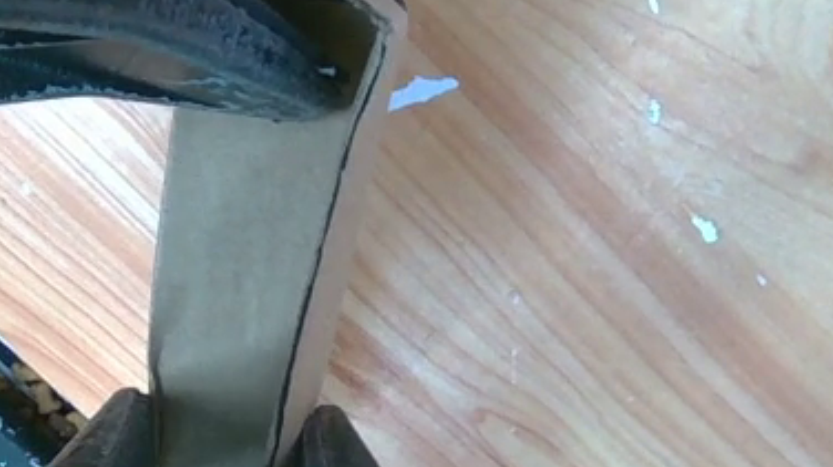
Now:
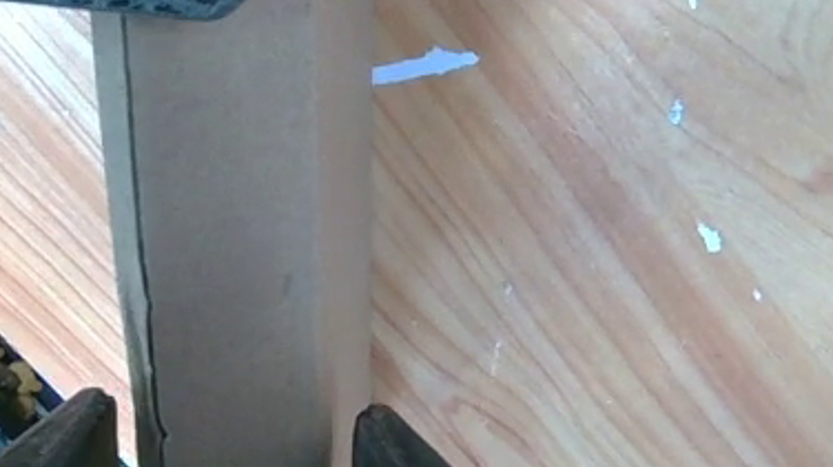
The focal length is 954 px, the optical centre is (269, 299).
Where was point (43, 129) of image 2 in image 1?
[70, 192]
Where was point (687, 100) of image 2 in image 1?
[663, 99]
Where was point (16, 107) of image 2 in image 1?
[44, 175]
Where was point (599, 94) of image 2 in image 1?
[577, 103]
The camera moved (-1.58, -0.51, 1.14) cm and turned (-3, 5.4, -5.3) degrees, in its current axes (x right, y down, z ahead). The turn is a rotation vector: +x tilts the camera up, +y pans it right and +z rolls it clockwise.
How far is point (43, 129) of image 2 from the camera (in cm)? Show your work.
Same point in image 1: (70, 192)
Lens distortion: small
Without the rotation = (70, 192) rotated by (3, -5.4, 5.3) degrees = (-14, 115)
Disparity in x = -14 - 43 = -57 px
Pixels from centre = -14 - 269 = -283 px
Depth = (focal length * move right - pixels from centre * move ahead) / disparity = (954 * (-1.58) - (-283) * 1.14) / (-57) = (-1507.32 - (-322.62)) / (-57) = -1184.7 / (-57) = 20.8 cm
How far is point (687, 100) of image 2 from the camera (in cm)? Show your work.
Same point in image 1: (663, 99)
Lens distortion: small
Without the rotation = (663, 99) rotated by (3, -5.4, 5.3) degrees = (584, 87)
Disparity in x = 584 - 687 = -103 px
Pixels from centre = 584 - 269 = 315 px
Depth = (focal length * move right - pixels from centre * move ahead) / disparity = (954 * (-1.58) - 315 * 1.14) / (-103) = (-1507.32 - 359.1) / (-103) = -1866.42 / (-103) = 18.1 cm
